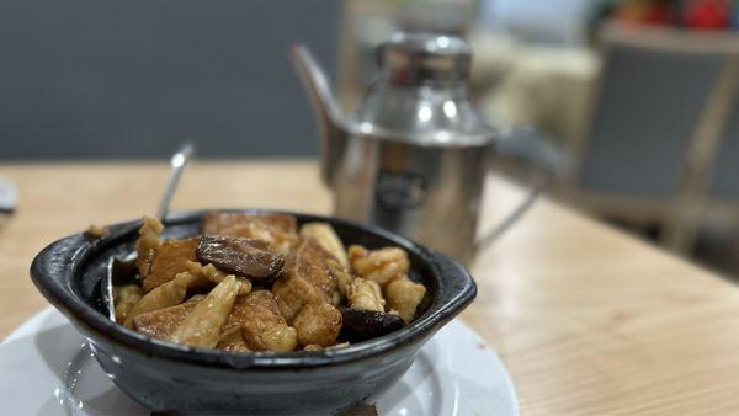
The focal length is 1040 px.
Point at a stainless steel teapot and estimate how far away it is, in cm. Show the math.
Position in the image: (409, 144)
Edge pixels: (377, 48), (461, 260)
Apparent size = sqrt((461 - 377)**2 + (260 - 48)**2) = 228 px
Real size ~ 14.9 cm
Depth = focal length * real size / apparent size = 1040 * 14.9 / 228 = 68.0 cm
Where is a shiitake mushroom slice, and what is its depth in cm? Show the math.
Position in the image: (240, 257)
Edge pixels: (197, 245), (281, 268)
Apparent size = sqrt((281 - 197)**2 + (268 - 245)**2) = 87 px
Real size ~ 4.3 cm
Depth = focal length * real size / apparent size = 1040 * 4.3 / 87 = 51.4 cm
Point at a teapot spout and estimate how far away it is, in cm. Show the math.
Position in the image: (320, 108)
Edge pixels: (303, 46), (330, 184)
Apparent size = sqrt((330 - 303)**2 + (184 - 46)**2) = 141 px
Real size ~ 9.5 cm
Depth = focal length * real size / apparent size = 1040 * 9.5 / 141 = 70.1 cm
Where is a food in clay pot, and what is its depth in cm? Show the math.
Position in the image: (265, 286)
Edge pixels: (115, 288), (425, 291)
Apparent size = sqrt((425 - 115)**2 + (291 - 288)**2) = 310 px
Real size ~ 15.3 cm
Depth = focal length * real size / apparent size = 1040 * 15.3 / 310 = 51.3 cm
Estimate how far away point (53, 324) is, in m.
0.554
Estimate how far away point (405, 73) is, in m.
0.684
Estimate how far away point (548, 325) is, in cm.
64.3
